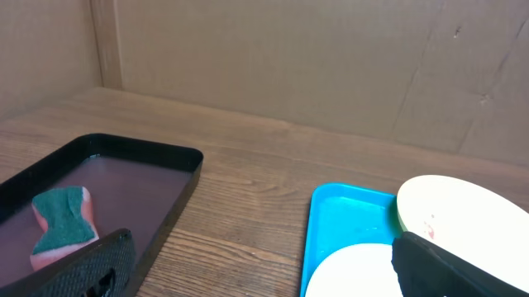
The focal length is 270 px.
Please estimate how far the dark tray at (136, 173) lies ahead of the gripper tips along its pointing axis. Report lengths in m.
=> 0.258 m
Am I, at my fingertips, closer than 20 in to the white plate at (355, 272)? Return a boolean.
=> true
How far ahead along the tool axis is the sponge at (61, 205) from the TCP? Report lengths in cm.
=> 15.3 cm
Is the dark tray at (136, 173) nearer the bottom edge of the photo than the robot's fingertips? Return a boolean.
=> false
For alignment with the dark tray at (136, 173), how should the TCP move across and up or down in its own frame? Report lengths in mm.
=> 185 mm left, 128 mm down
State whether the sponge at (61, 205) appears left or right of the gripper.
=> left
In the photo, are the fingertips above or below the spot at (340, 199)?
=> below
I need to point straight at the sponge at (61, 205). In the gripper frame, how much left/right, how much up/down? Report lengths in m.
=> 0.214 m left, 0.104 m down
